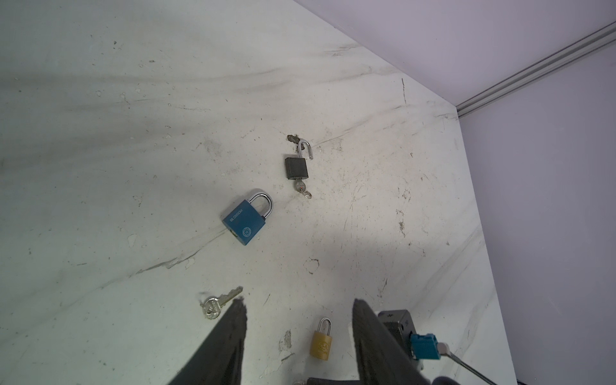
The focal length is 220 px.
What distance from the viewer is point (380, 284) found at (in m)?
0.35

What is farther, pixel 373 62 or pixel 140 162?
pixel 373 62

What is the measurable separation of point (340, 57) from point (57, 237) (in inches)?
18.86

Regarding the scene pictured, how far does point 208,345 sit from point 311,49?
44.1cm

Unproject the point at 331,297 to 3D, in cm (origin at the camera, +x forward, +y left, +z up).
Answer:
(30.0, -4.0, -13.9)

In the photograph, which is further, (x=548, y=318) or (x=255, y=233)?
(x=548, y=318)

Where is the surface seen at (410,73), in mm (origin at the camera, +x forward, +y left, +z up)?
(593, -295, 297)

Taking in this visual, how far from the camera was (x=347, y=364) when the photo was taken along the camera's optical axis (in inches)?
11.37

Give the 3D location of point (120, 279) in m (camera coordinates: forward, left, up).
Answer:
(0.195, 0.164, -0.076)

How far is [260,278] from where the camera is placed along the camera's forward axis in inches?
10.15

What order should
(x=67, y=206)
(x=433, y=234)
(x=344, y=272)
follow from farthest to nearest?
(x=433, y=234)
(x=344, y=272)
(x=67, y=206)

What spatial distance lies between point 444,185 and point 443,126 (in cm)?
18.3

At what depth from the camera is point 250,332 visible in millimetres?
238

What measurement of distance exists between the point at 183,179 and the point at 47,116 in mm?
120

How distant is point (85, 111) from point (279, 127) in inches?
8.24

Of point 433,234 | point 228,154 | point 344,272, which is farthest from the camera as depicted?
point 433,234

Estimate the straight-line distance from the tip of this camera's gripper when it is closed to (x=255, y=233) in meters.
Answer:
0.17

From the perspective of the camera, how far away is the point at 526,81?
58.7 cm

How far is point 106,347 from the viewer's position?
180mm

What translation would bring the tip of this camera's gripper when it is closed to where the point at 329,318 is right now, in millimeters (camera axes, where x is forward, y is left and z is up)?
(197, -38, -111)

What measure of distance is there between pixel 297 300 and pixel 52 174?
27.0 cm

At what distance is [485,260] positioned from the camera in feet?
1.83

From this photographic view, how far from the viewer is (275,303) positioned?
0.26m

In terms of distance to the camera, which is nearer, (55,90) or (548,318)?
(55,90)

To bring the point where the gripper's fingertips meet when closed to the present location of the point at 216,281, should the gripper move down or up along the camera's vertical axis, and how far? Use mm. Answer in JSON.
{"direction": "down", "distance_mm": 41}

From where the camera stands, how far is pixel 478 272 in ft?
1.72

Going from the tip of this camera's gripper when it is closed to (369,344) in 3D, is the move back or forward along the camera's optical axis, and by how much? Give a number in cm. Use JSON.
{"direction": "back", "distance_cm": 1.9}
